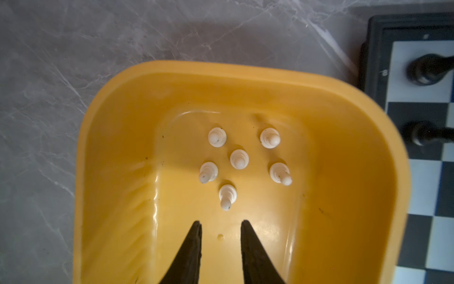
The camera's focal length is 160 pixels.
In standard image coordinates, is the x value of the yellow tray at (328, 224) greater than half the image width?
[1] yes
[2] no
[1]
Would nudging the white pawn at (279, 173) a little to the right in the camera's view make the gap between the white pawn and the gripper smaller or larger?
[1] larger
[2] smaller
[1]
